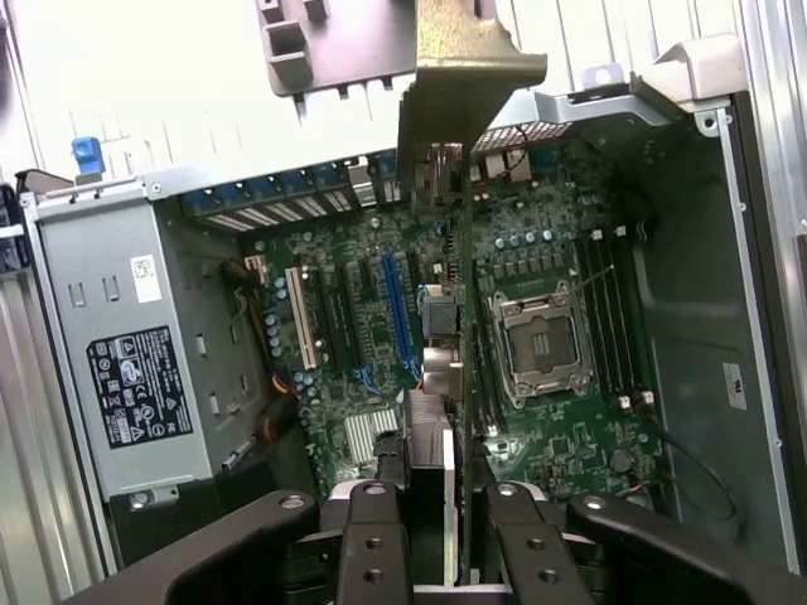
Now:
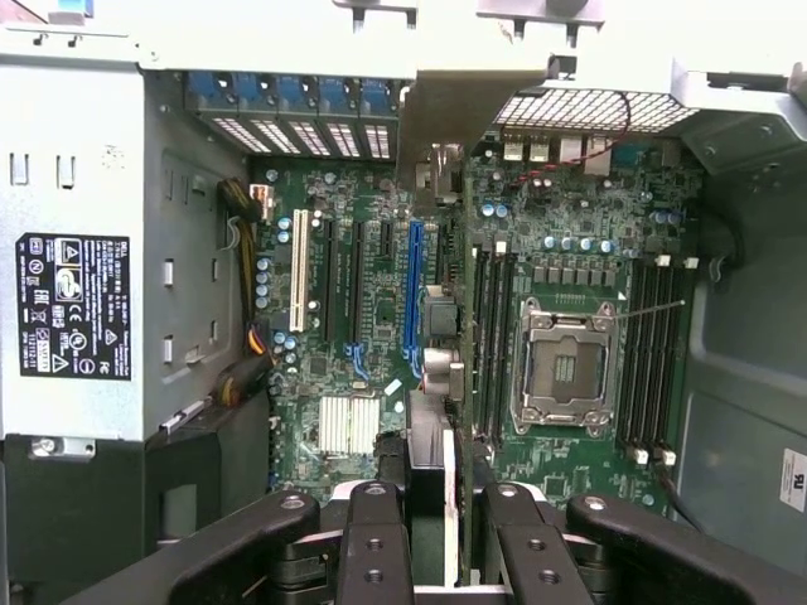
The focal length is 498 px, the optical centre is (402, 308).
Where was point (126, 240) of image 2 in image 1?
[166, 327]
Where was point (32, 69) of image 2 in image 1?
[71, 221]
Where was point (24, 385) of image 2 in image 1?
[114, 455]
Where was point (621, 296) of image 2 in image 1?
[572, 272]
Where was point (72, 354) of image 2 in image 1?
[145, 423]
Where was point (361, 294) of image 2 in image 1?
[356, 324]
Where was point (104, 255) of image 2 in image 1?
[152, 343]
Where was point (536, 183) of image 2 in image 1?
[476, 198]
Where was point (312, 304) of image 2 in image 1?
[318, 343]
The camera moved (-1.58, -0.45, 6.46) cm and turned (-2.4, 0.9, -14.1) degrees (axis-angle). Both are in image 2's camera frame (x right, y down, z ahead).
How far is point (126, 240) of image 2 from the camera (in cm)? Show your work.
Match in image 1: (166, 327)
Lens distortion: small
With the camera's turn undone = (166, 327) rotated by (2.4, -0.9, 14.1) degrees = (161, 247)
Parallax in x = 161 - 126 = 35 px
Pixels from centre = 161 - 402 = -241 px
Depth = (focal length × move right - pixels from centre × move ahead) / parallax = (498 × (-1.58) - (-241) × 6.46) / 35 = (-786.84 - (-1556.86)) / 35 = 770.02 / 35 = 22.0 cm
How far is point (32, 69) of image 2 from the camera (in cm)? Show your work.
Match in image 1: (71, 221)
Lens distortion: small
With the camera's turn undone = (71, 221) rotated by (2.4, -0.9, 14.1) degrees = (90, 117)
Parallax in x = 90 - 32 = 58 px
Pixels from centre = 90 - 402 = -312 px
Depth = (focal length × move right - pixels from centre × move ahead) / parallax = (498 × (-1.58) - (-312) × 6.46) / 58 = (-786.84 - (-2015.52)) / 58 = 1228.68 / 58 = 21.2 cm
